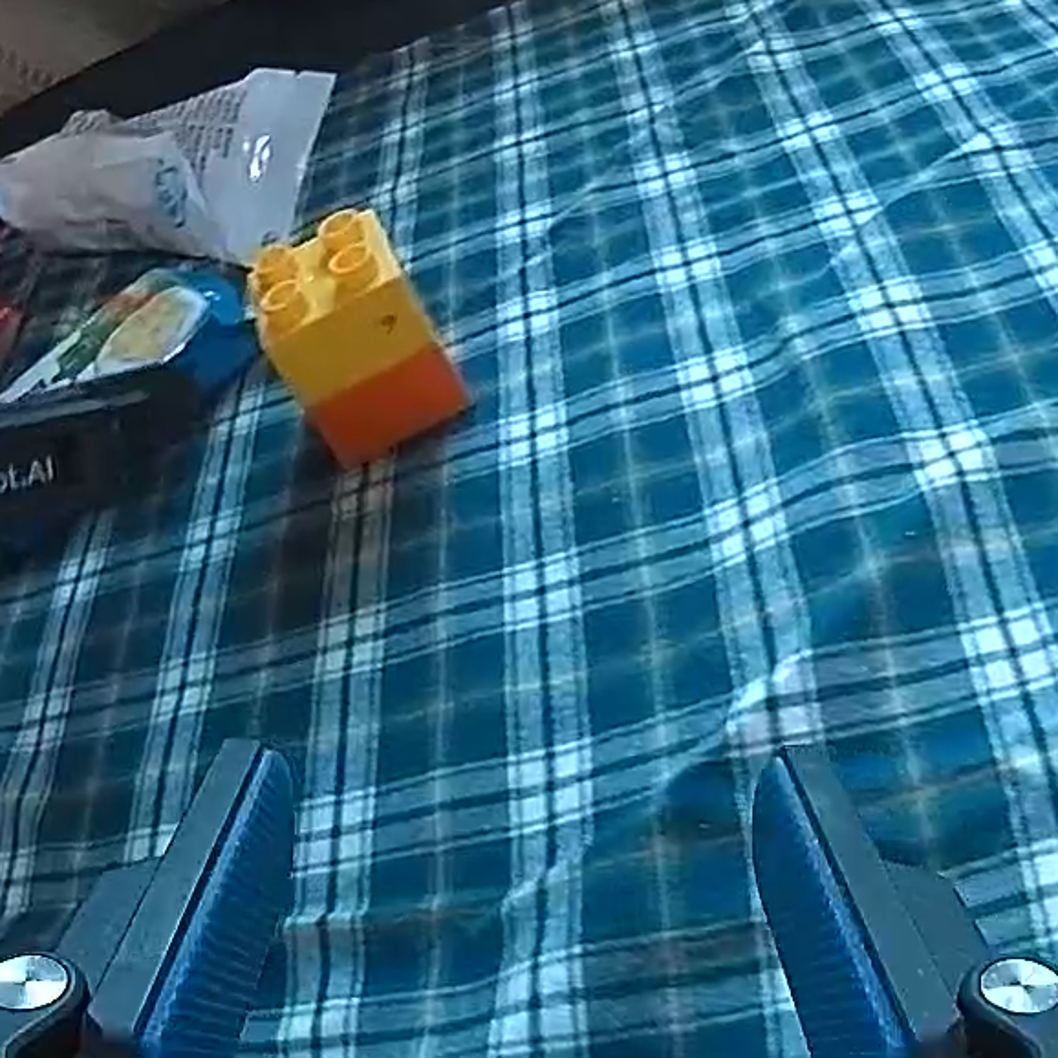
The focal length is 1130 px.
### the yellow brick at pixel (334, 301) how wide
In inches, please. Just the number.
1.2

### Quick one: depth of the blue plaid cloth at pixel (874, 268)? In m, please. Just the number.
0.221

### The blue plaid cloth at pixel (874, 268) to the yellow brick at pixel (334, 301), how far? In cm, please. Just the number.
11.0

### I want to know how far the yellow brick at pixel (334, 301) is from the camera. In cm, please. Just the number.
22.3

